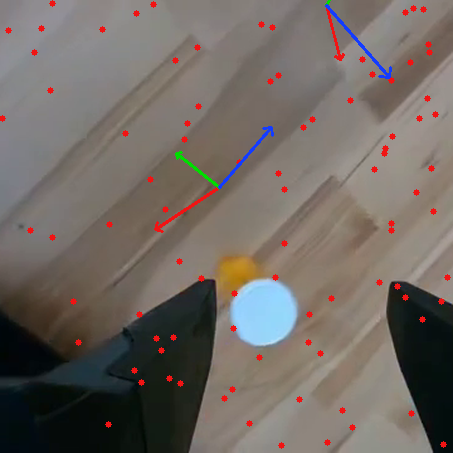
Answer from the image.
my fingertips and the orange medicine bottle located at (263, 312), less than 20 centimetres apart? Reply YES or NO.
YES
